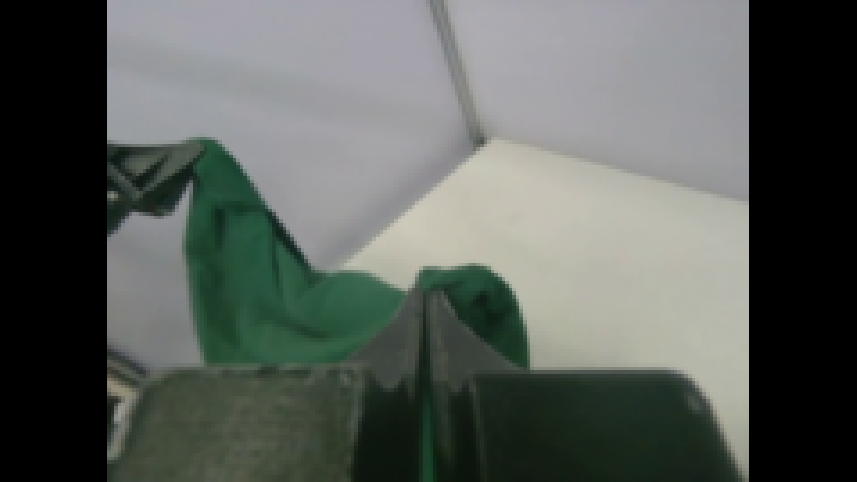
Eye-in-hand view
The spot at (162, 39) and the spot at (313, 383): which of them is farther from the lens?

spot at (162, 39)

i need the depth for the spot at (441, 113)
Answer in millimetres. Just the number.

1076

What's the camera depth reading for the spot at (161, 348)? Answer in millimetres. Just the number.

840

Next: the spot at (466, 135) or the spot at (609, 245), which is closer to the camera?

spot at (609, 245)

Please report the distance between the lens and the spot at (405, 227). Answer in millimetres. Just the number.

961

